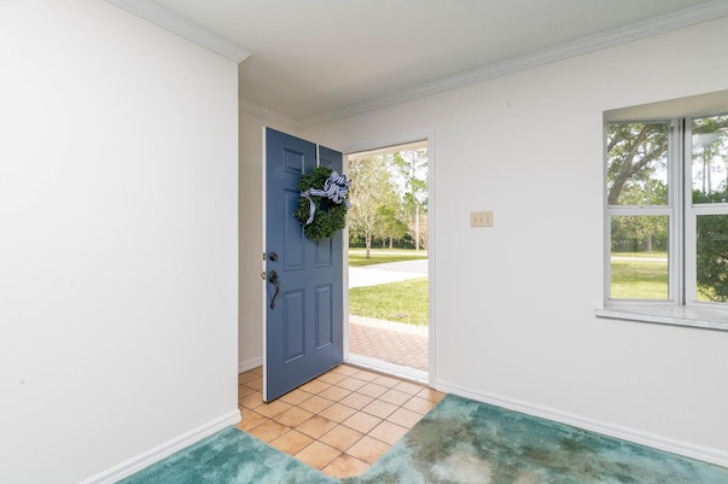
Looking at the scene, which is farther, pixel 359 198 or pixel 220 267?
pixel 359 198

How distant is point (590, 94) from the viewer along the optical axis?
2.17 m

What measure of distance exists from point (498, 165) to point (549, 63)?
27.8 inches

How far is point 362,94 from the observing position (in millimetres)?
2942

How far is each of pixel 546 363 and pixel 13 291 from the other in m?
2.81

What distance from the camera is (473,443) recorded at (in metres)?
2.06

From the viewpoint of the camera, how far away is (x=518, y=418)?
234 centimetres

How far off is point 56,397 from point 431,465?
70.1 inches

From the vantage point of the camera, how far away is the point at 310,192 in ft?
8.89

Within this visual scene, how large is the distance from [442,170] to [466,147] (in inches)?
9.5

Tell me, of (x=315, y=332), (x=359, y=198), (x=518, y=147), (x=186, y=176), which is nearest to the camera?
(x=186, y=176)

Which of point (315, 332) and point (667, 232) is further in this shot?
point (315, 332)

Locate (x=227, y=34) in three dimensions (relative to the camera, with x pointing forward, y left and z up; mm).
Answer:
(2086, 797, 1214)

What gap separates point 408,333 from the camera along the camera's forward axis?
4.37 m

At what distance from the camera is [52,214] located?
1.56 m

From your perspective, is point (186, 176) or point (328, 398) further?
point (328, 398)

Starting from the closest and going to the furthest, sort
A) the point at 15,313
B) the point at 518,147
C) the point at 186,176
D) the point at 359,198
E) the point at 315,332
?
1. the point at 15,313
2. the point at 186,176
3. the point at 518,147
4. the point at 315,332
5. the point at 359,198

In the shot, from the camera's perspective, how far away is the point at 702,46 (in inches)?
73.8

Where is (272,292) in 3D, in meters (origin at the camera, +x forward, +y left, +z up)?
(2.58, 0.66, -0.36)

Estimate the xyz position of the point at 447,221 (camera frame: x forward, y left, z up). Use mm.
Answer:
(2727, -635, 158)

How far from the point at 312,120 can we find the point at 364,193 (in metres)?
6.34

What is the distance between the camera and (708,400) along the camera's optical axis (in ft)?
6.23

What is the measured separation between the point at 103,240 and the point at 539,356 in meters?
2.60
